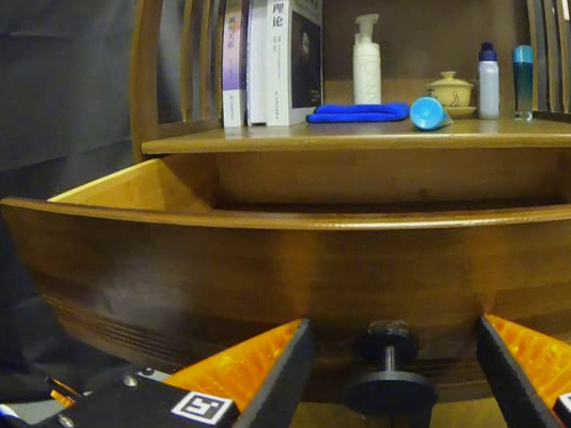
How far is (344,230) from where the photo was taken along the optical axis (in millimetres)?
132

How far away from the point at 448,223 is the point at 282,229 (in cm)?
6.4

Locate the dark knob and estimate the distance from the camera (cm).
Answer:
[390, 380], 11.0 cm

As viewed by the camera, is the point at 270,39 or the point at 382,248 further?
the point at 270,39

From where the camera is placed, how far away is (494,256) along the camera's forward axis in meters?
0.119

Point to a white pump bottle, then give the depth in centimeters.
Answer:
(366, 59), 49.4 centimeters

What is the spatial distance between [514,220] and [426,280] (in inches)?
1.76

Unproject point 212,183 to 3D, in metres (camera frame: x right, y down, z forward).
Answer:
(-0.103, -0.045, 0.481)

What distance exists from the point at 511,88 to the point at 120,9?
112.9 centimetres

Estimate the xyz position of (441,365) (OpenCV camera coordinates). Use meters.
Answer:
(0.069, 0.088, 0.145)

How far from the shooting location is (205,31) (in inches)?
18.03

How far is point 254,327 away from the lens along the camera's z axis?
0.164m

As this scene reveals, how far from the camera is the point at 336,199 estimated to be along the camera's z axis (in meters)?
0.455

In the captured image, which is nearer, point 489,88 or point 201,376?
point 201,376

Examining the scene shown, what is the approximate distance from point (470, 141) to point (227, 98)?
0.394m

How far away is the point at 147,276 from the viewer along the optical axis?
172 millimetres

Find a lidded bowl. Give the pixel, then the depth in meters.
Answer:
(451, 91), 0.453 meters

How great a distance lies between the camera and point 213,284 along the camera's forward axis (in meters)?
0.160

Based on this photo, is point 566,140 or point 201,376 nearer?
point 201,376

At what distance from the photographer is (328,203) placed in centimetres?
46.1

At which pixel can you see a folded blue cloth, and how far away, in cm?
[358, 112], 47.9 cm
